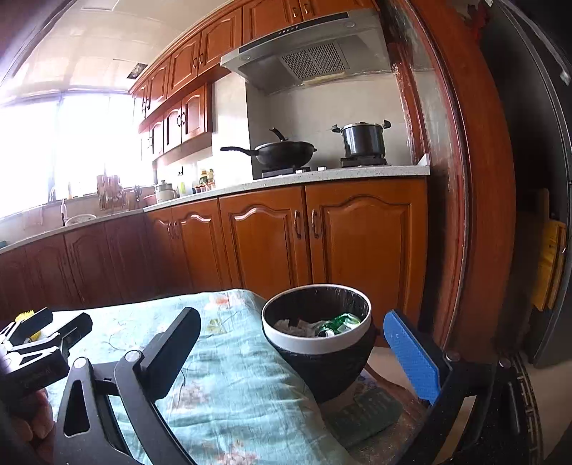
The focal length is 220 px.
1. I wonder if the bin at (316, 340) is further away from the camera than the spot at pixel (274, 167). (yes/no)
No.
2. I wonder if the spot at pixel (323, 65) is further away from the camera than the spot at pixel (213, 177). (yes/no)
No.
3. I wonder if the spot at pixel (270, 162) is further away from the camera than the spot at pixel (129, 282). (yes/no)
No.
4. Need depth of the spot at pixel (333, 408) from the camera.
37.4 centimetres.
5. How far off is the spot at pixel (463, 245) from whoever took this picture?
36.3 centimetres.
